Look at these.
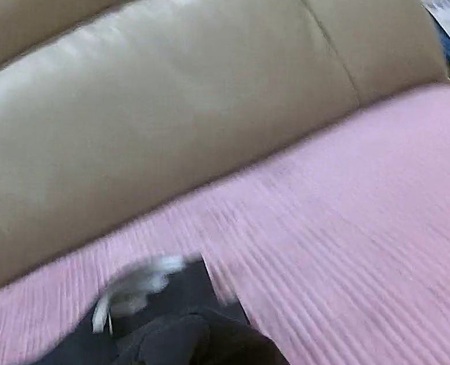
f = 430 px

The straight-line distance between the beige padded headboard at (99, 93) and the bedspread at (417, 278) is 546mm.
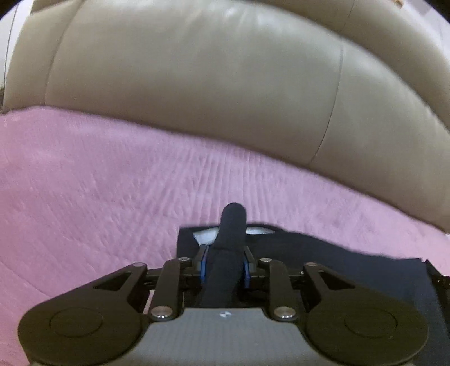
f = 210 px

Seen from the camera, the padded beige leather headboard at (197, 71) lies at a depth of 333mm.
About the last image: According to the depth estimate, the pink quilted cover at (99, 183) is 224mm from the camera.
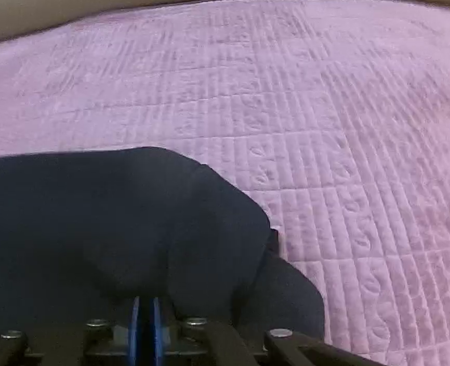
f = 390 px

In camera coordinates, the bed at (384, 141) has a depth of 341mm.
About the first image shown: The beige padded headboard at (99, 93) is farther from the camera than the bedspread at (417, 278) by 301mm.
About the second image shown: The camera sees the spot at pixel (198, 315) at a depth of 59mm.
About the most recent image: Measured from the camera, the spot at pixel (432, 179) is 301mm away.
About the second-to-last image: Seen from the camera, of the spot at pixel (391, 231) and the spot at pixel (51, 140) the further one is the spot at pixel (391, 231).
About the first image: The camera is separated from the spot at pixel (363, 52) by 772mm.
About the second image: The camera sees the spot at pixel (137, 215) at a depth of 206mm.
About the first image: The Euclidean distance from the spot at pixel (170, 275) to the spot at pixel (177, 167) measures 280mm.
